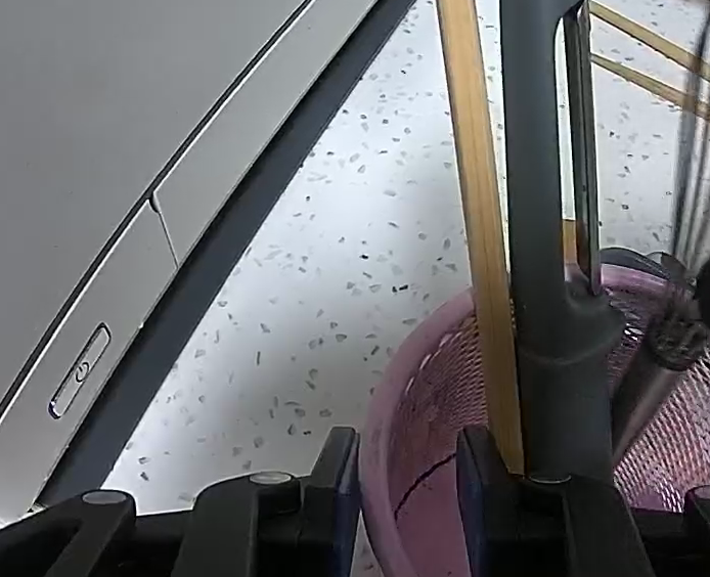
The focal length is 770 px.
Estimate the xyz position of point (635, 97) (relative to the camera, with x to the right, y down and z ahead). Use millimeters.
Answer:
(124, -85, 314)

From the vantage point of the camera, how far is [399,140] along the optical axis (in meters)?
0.299

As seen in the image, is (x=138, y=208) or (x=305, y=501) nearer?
(x=305, y=501)

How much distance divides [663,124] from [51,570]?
0.993 feet

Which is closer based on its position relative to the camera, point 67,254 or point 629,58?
point 67,254

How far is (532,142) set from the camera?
0.367ft

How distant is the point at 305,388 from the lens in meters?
0.242

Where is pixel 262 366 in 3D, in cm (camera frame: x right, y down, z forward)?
(-3.0, 2.5, 24.6)

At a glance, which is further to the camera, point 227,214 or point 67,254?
point 227,214

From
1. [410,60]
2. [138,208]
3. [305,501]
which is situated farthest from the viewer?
[410,60]

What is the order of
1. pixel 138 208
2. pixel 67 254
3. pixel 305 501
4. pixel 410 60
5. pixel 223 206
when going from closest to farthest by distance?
pixel 305 501
pixel 67 254
pixel 138 208
pixel 223 206
pixel 410 60

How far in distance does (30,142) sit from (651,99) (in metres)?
0.266

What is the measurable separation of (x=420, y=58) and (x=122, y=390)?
19.2cm

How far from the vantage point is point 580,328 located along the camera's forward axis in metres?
0.118

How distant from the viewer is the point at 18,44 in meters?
0.132

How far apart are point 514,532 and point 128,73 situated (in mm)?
135

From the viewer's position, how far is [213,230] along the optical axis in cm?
27.0

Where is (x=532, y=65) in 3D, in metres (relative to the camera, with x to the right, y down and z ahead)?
(0.027, -0.034, 0.109)

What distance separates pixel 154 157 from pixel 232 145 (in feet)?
0.155

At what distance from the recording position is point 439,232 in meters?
0.275

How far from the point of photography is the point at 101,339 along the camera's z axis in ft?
0.672

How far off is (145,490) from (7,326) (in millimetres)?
83

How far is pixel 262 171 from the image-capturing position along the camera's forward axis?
0.286 m
